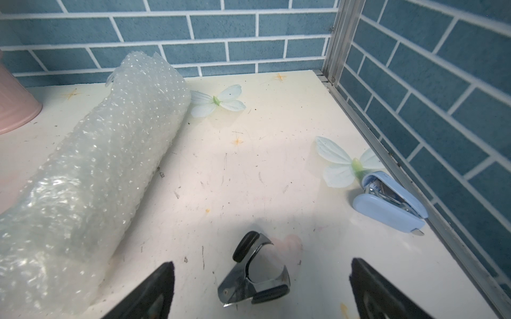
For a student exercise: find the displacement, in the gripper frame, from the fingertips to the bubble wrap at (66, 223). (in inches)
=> 5.1 inches left, 0.1 inches up and 1.1 inches forward.
